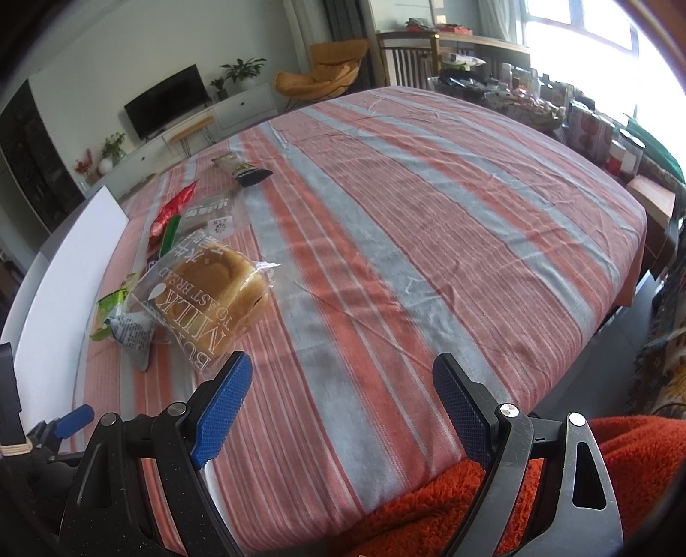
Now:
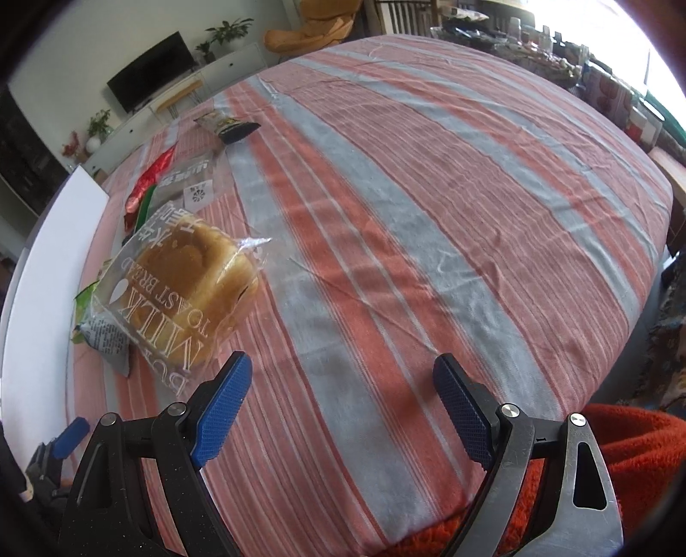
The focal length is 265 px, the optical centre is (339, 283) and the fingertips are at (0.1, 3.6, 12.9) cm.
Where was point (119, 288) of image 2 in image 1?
[158, 289]
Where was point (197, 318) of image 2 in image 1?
[223, 314]
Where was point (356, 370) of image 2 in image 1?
[340, 362]
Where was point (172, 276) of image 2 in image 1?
[204, 283]
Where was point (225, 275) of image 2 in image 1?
[246, 286]
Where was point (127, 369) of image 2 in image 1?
[146, 364]
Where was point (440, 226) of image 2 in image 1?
[410, 259]
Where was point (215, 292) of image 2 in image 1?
[238, 297]
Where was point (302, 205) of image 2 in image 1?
[304, 242]
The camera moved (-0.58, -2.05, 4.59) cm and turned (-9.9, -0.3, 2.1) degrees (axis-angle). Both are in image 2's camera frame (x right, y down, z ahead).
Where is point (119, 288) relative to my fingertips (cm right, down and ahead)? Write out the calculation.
Match in image 1: (158, 289)
Lens distortion: too large to triangulate
Estimated depth: about 11.1 cm
Right of the camera: about -12.4 cm
Down from the camera: about 0.3 cm
Offset = (right, down, depth) - fingertips = (-12.4, 0.3, 11.1) - (0.1, 3.6, 12.9) = (-12.5, -3.3, -1.8) cm
Between the fingers? no
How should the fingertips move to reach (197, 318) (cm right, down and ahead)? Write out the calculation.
Match in image 1: (223, 314)
Lens distortion: large, but it has little effect on this depth
With the camera's turn undone = (223, 314) rotated by (9.9, 0.3, -2.1) degrees = (226, 272)
Disparity in y = 272 - 318 = -46 px
Pixels from centre = 272 - 283 = -11 px
Depth = (focal length * move down - pixels from centre * move ahead) / disparity = (265 * (-2.05) - (-11) * 4.59) / (-46) = (-543.25 - (-50.49)) / (-46) = -492.76 / (-46) = 10.7 cm
Right of the camera: about -6.4 cm
Down from the camera: about 1.6 cm
Offset = (right, down, depth) - fingertips = (-6.4, 1.6, 10.7) - (0.1, 3.6, 12.9) = (-6.5, -2.0, -2.2) cm
Between the fingers? no
